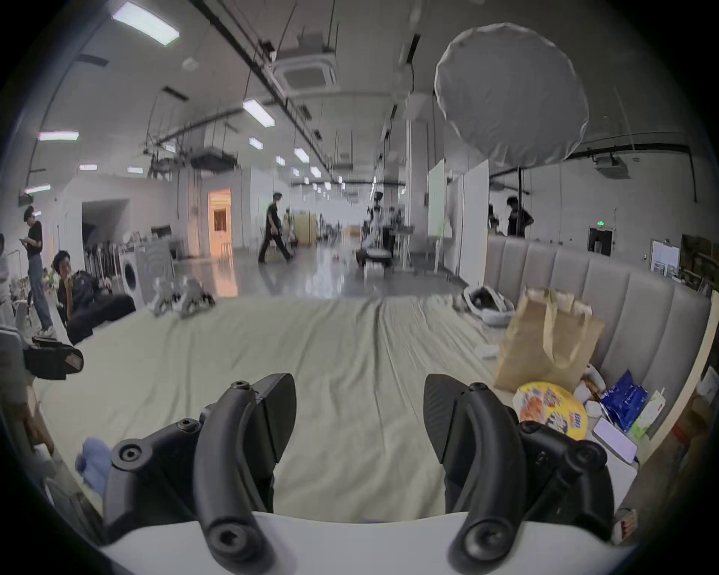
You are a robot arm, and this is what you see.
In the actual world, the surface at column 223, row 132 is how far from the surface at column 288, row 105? The actual distance between the surface at column 223, row 132 and the surface at column 288, row 105 is close to 2.94 meters.
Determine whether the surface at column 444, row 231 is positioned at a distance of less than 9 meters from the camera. Yes
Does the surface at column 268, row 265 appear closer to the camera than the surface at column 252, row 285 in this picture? No
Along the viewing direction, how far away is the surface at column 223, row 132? The camera is separated from the surface at column 223, row 132 by 4.77 meters.
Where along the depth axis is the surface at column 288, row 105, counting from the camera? From the viewpoint of this photo, the surface at column 288, row 105 is 3.75 meters away.
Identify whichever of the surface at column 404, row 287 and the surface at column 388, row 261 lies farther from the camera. Of the pair the surface at column 404, row 287 and the surface at column 388, row 261, the one farther out is the surface at column 388, row 261.
